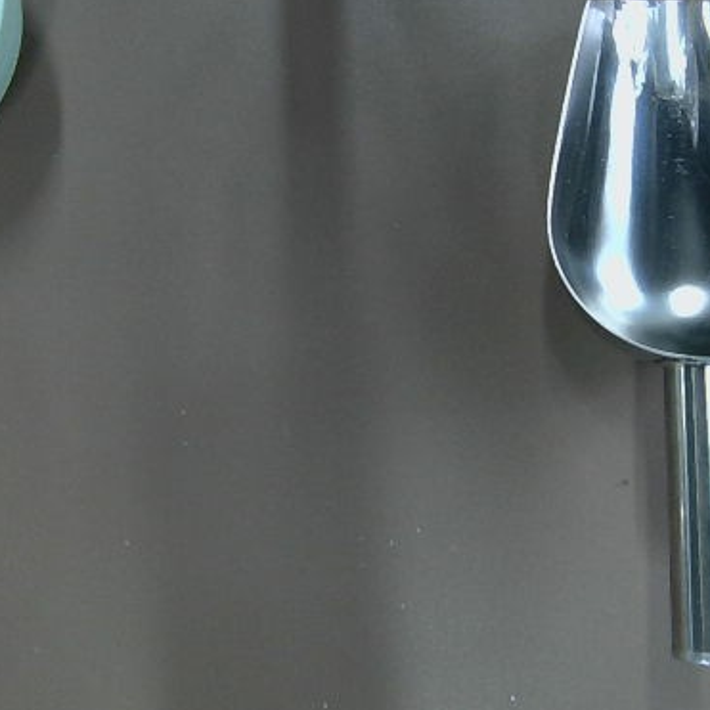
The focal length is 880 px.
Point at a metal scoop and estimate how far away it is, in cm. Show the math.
Pixel: (691, 230)
Edges: (693, 0), (693, 663)
Span in pixels = 663 - 0 = 663 px
True span ~ 23.5 cm
Depth = focal length * true span / span in pixels = 880 * 23.5 / 663 = 31.2 cm
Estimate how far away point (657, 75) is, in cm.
33.2
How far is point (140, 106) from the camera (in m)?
0.358
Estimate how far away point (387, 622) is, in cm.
33.4
